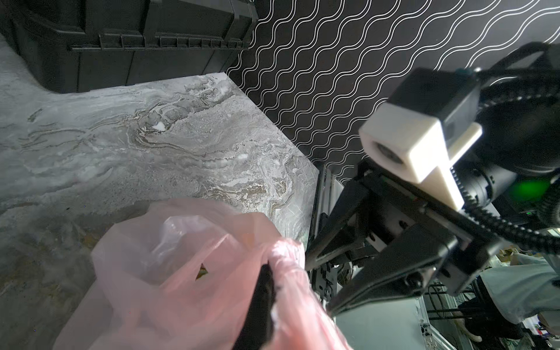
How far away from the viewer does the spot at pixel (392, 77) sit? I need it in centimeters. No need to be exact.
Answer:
50 centimeters
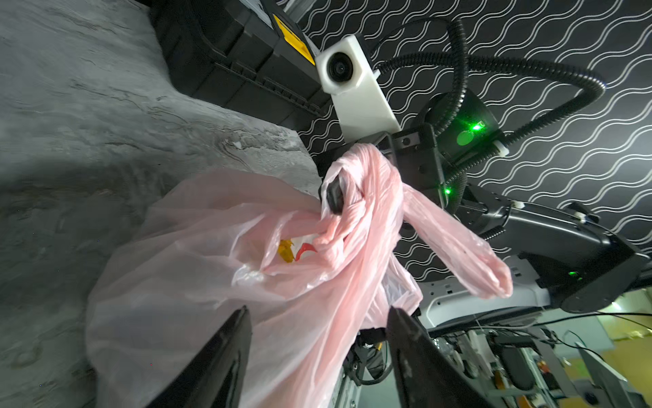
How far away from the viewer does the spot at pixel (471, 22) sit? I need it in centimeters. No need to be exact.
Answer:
55 centimeters
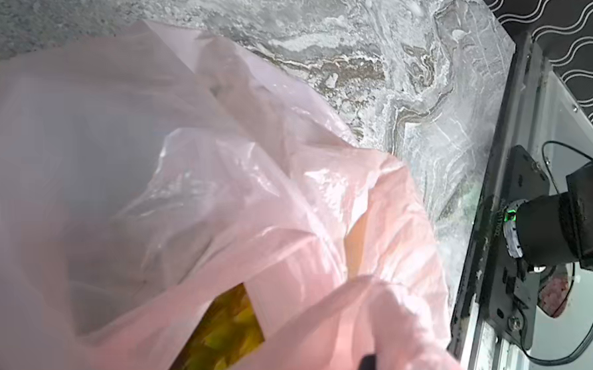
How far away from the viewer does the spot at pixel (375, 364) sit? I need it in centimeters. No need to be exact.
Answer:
9 centimeters
